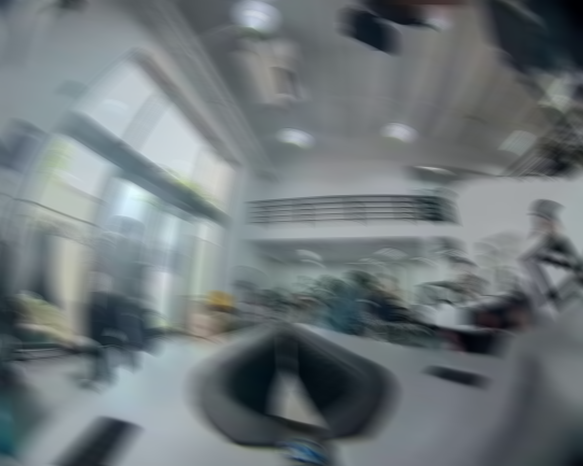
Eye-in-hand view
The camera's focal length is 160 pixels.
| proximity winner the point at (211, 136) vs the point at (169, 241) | The point at (169, 241). |
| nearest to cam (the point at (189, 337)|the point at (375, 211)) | The point at (189, 337). |
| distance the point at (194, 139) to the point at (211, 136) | 0.56m. |
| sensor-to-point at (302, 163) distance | 5.19m. |
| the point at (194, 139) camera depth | 2.91m. |
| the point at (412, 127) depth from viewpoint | 4.13m. |
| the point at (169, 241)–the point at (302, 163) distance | 4.48m. |
